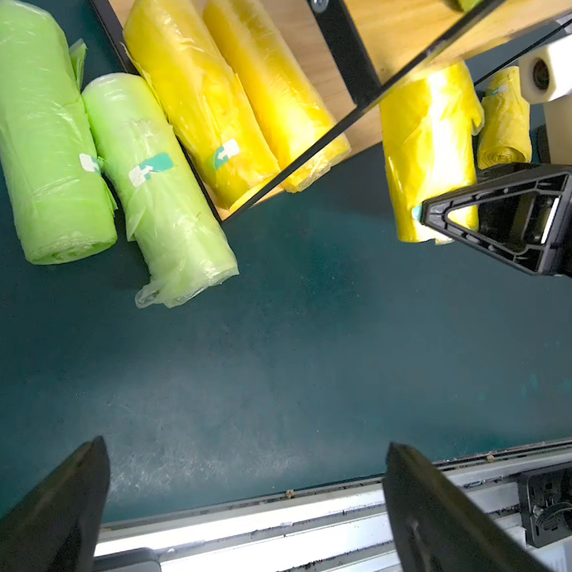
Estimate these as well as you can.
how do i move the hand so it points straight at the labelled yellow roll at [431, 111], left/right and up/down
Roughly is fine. Right 11 centimetres and up 8 centimetres.
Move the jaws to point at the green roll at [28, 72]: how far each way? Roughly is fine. Left 12 centimetres and up 10 centimetres.
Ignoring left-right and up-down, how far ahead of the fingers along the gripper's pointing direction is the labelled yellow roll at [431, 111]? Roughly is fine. 16 centimetres.
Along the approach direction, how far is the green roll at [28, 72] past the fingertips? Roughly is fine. 15 centimetres.
